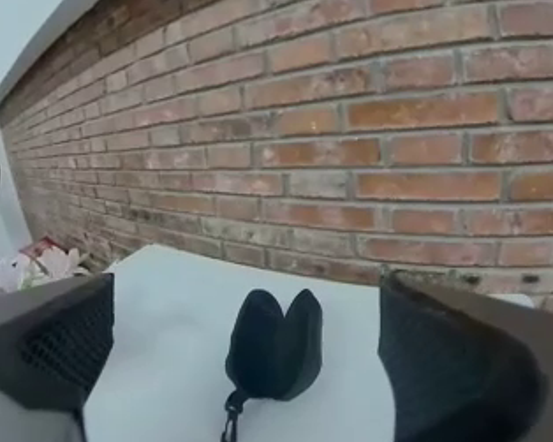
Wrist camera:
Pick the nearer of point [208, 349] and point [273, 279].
Going with point [208, 349].

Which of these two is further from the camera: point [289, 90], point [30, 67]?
I'd go with point [30, 67].

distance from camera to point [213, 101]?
I'd say 19.3 inches.

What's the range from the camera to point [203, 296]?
Point [203, 296] sits about 18.9 inches away.

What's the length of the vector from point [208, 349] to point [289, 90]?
I get 16.8 inches.

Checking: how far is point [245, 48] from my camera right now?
Somewhere near 16.3 inches.

